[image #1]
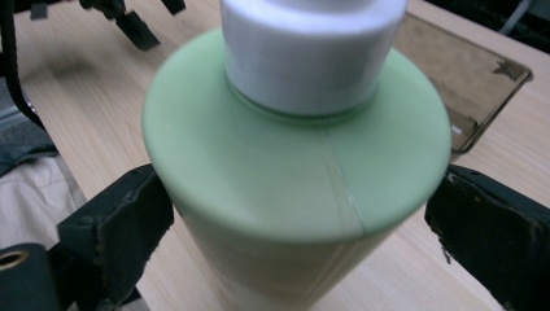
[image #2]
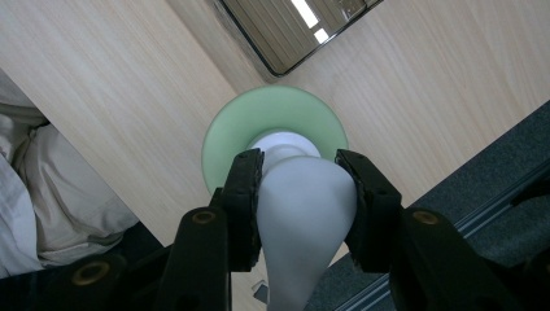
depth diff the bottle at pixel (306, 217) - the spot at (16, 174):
-0.24 metres
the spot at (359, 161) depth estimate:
0.10 metres
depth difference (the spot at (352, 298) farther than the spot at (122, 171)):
0.80 metres
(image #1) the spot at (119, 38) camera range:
0.39 metres
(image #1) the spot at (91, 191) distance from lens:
0.25 metres
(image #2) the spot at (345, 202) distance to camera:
0.09 metres
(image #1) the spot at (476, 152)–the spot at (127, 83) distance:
0.40 metres
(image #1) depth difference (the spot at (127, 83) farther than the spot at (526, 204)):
0.27 metres
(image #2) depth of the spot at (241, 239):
0.08 metres
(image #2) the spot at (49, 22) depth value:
0.30 metres
